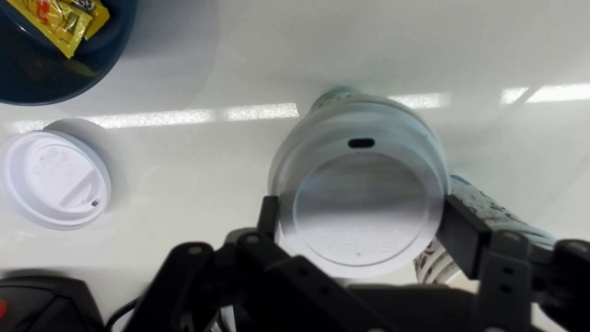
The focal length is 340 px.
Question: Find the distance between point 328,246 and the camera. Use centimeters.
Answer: 15.8

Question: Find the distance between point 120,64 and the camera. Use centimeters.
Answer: 27.1

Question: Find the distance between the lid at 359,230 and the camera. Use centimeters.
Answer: 15.5

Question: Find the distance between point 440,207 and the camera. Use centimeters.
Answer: 15.1

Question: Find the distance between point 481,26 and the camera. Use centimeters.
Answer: 24.7

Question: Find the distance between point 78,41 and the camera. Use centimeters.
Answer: 24.9

